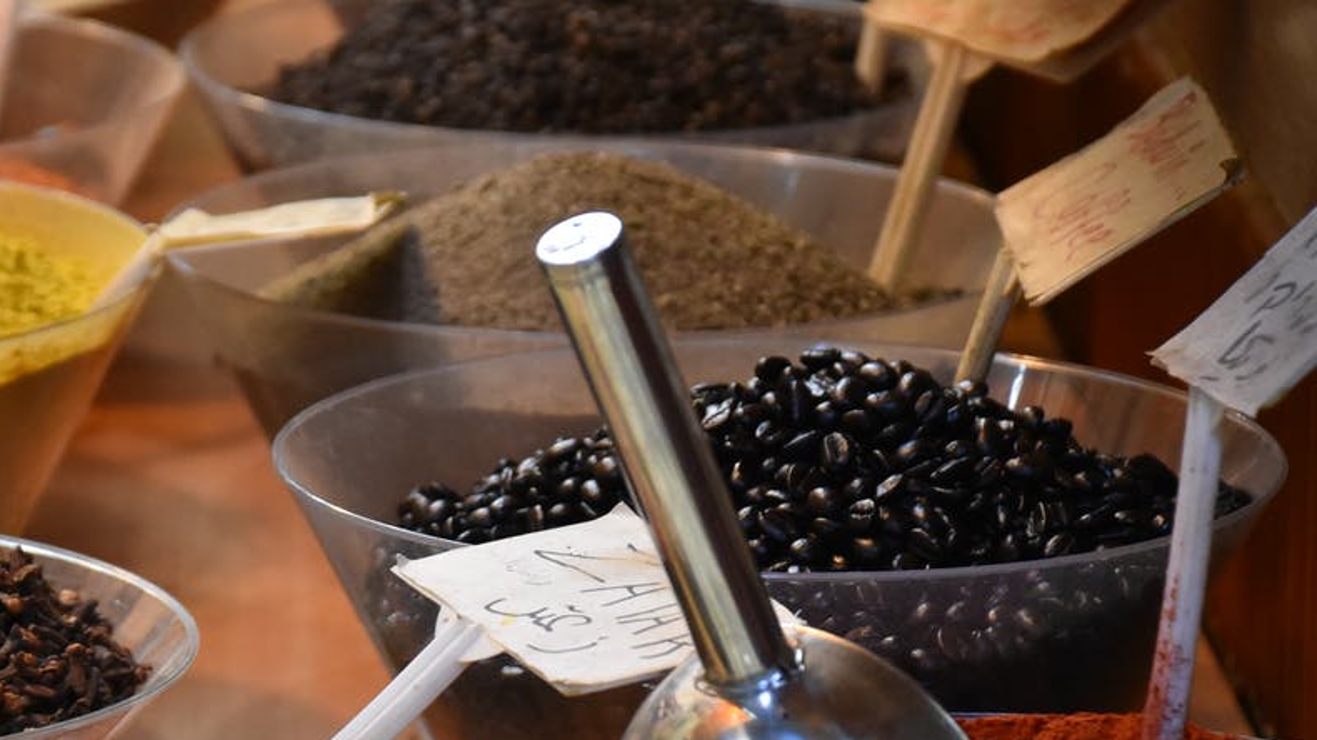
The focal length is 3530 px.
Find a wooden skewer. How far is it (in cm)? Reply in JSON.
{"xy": [919, 165], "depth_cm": 134.0}
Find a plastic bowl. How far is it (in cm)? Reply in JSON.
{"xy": [876, 612], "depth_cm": 95.9}
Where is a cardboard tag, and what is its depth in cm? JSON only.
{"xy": [569, 602], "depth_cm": 93.3}
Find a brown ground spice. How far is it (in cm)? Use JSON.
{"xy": [545, 189], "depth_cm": 128.5}
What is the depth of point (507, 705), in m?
1.001
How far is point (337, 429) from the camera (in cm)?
112.3
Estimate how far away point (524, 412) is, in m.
1.156
